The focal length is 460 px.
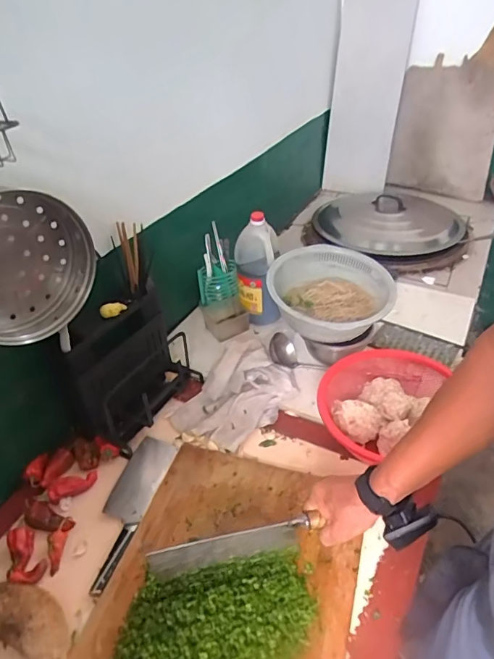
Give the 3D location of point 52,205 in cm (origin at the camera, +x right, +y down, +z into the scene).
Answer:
(-30.8, -19.7, 72.2)

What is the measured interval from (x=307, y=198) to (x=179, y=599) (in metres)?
1.607

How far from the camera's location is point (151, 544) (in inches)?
30.18

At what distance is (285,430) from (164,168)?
2.491ft

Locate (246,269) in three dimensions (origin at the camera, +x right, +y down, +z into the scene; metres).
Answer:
(-0.001, -0.148, 1.123)

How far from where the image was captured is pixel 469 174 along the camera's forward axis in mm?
1908

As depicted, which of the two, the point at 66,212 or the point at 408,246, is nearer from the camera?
the point at 66,212

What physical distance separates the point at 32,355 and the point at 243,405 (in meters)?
0.426

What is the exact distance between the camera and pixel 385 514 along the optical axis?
1.908ft

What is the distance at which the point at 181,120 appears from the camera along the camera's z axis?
1.066 meters

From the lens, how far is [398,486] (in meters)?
0.562

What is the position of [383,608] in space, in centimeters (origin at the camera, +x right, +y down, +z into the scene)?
(20.7, 42.4, 69.0)

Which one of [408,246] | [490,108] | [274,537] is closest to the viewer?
[274,537]

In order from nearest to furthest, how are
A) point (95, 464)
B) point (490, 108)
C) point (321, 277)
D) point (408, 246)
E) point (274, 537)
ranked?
point (274, 537), point (95, 464), point (321, 277), point (408, 246), point (490, 108)

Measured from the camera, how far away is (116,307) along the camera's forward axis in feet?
2.938

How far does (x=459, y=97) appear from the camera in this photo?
1.812 metres

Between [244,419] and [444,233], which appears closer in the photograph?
[244,419]

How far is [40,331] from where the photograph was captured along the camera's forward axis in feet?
2.481

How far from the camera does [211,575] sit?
2.251 ft

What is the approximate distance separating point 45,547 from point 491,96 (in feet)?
6.630

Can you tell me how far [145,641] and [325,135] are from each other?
1.865 metres

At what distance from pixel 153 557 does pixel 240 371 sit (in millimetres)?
448

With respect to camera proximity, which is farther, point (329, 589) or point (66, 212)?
point (66, 212)
